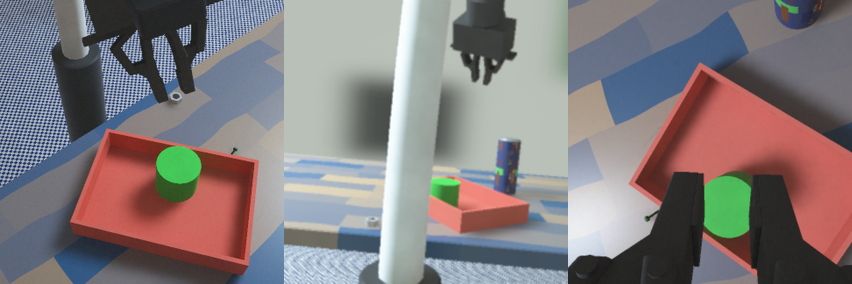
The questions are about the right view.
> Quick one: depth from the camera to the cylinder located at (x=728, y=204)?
0.300 m.
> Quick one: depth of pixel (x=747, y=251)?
0.343 m.
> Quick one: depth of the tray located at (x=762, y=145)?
0.343 m.
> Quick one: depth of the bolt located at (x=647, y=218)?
0.378 m.
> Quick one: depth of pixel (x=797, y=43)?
0.336 m.
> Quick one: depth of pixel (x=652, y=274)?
0.062 m.
